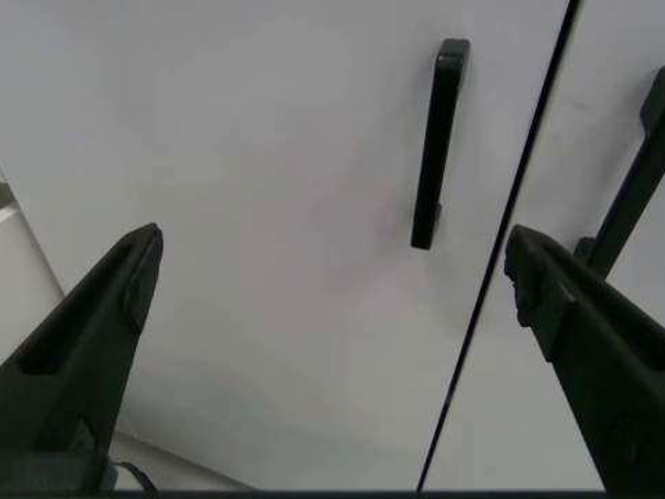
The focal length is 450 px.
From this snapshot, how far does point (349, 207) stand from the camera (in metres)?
0.268

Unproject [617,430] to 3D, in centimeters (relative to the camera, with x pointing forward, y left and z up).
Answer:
(8.3, -5.0, -3.2)

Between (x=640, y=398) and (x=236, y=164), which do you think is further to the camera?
(x=236, y=164)

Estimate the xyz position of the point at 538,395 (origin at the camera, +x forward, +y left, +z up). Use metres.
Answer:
(0.315, -0.138, -0.099)

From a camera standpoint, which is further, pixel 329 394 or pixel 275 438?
pixel 275 438

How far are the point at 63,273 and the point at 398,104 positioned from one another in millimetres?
382

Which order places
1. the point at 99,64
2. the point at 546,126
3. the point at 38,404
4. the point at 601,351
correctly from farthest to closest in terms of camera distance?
1. the point at 99,64
2. the point at 546,126
3. the point at 601,351
4. the point at 38,404

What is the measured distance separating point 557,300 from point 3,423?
105 mm

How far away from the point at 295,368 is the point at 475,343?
0.520ft

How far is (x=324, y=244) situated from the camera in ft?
0.960

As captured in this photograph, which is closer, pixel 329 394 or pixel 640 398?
pixel 640 398

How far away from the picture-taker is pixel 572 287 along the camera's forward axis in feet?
0.334

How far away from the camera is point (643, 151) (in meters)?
0.182

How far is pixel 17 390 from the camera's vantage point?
67mm

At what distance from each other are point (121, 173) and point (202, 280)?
0.103 m

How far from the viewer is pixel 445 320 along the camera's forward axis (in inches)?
11.77

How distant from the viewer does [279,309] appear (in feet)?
1.146

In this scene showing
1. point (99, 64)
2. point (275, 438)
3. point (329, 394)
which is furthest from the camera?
point (275, 438)

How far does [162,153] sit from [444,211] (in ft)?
0.597

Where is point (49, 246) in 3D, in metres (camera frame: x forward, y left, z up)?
(0.412, 0.270, 0.003)

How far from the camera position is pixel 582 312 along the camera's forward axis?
95mm

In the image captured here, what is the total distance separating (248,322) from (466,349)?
0.563ft

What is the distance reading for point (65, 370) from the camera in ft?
0.235
